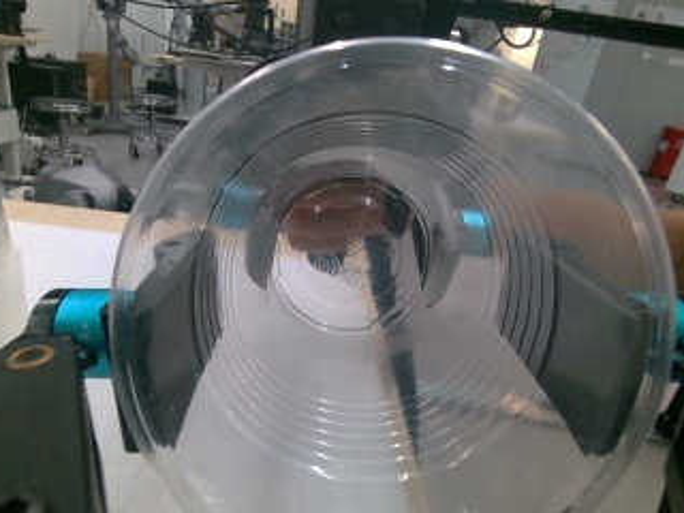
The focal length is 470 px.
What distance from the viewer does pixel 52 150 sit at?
2867 millimetres

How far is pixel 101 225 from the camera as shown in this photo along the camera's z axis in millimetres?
555

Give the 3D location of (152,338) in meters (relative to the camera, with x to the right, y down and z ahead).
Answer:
(-0.035, 0.015, 0.084)

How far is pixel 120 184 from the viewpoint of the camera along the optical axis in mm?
2202

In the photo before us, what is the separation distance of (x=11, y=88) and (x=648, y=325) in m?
3.878

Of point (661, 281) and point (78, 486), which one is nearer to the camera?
point (78, 486)

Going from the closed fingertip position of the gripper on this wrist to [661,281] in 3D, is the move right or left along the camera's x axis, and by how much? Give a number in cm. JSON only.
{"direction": "right", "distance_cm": 4.8}

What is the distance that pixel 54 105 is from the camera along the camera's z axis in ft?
9.742

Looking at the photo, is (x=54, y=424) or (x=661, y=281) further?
(x=661, y=281)

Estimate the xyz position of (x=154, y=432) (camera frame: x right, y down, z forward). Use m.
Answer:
(-0.034, 0.032, 0.083)

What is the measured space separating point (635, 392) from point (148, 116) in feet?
15.264

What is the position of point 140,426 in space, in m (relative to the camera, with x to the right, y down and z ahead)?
(-0.036, 0.031, 0.082)

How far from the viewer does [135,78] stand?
4.063 metres

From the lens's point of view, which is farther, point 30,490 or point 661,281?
point 661,281

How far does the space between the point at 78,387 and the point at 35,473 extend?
0.049ft

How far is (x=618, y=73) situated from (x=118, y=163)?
3.864 meters

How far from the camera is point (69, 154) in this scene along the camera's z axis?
2918mm

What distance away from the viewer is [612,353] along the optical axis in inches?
3.17

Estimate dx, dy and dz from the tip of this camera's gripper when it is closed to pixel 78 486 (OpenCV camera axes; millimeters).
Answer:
(-31, 17, -67)

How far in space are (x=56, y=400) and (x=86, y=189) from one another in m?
2.266

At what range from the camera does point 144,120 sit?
4.149 meters

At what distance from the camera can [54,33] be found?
3561 millimetres

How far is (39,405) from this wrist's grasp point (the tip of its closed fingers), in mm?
72

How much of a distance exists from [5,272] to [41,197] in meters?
2.137
